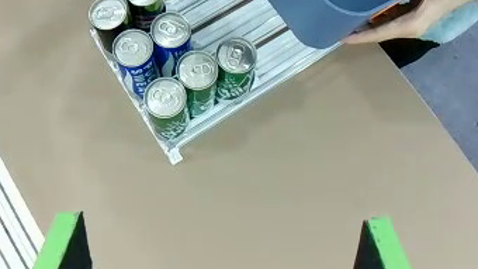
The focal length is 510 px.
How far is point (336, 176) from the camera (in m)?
0.71
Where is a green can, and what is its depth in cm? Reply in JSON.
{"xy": [236, 55], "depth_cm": 62.9}
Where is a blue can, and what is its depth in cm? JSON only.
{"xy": [134, 48], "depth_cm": 62.8}
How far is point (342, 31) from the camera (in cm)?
49.8
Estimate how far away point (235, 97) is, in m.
0.74
